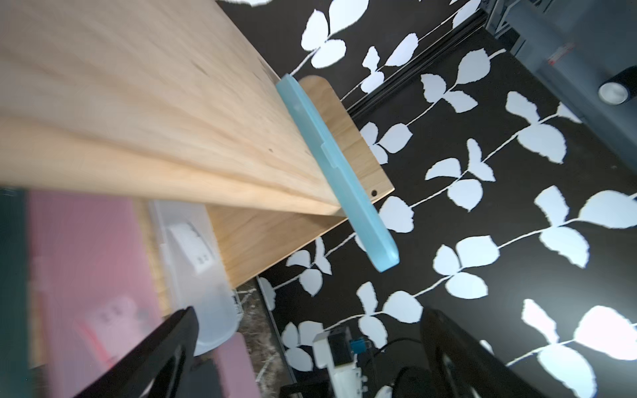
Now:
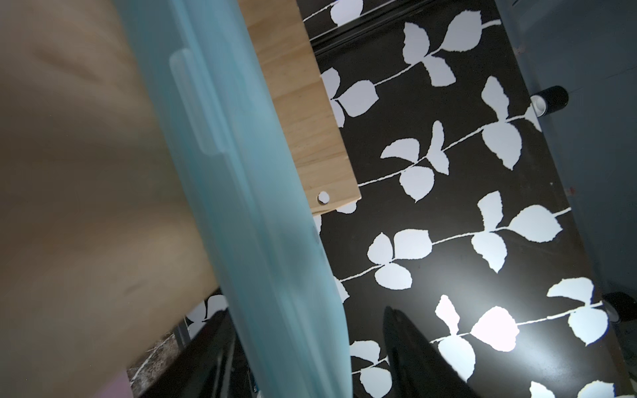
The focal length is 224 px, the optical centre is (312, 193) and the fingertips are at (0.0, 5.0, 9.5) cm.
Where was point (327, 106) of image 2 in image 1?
[367, 149]
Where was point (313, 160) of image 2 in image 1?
[365, 175]
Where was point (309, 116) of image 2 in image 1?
[359, 155]
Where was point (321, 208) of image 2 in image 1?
[374, 198]
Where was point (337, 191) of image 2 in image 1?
[381, 187]
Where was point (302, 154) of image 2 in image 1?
[359, 173]
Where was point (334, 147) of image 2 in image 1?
[375, 166]
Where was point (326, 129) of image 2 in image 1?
[369, 159]
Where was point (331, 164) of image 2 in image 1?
[375, 174]
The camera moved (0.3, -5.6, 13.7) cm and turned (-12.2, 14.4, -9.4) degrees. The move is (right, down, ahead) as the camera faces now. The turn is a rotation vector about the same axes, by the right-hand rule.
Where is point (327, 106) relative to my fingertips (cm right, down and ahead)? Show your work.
Match in image 1: (367, 149)
Lens distortion: small
Without the rotation = (367, 149) rotated by (12.2, -14.4, 9.4) degrees = (322, 104)
Disparity in x = 322 - 327 = -5 px, too small to triangulate
Depth ≈ 14.0 cm
Right of the camera ≈ 0.9 cm
Down from the camera ≈ -5.1 cm
From the fingertips = (right, down, depth) - fingertips = (0.9, -5.1, 14.0) - (0.0, 5.0, 9.5) = (0.9, -10.1, 4.5) cm
Would closing now pinch that exact spot? no
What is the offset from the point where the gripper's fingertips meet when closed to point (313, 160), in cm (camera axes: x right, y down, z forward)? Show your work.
Match in image 1: (365, 175)
Lens distortion: small
Without the rotation = (365, 175) rotated by (12.2, -14.4, 9.4) degrees = (315, 131)
Disparity in y = 131 - 160 = -29 px
Pixels from centre = 131 - 193 = -62 px
Depth = (focal length × move down - pixels from centre × move ahead) / disparity = (224 × (-5.6) - (-62) × 13.7) / (-29) = (-1254.4 - (-849.4)) / (-29) = -405 / (-29) = 14.0 cm
Right of the camera = (x - centre x) × depth / focal length = (313 - 312) × 14.0 / 224 = 0.1 cm
Down from the camera = (y - centre y) × depth / focal length = (160 - 193) × 14.0 / 224 = -2.1 cm
From the fingertips = (right, down, depth) - fingertips = (0.1, -2.1, 14.0) - (0.0, 5.0, 9.5) = (0.1, -7.1, 4.5) cm
Would closing now pinch that exact spot? no
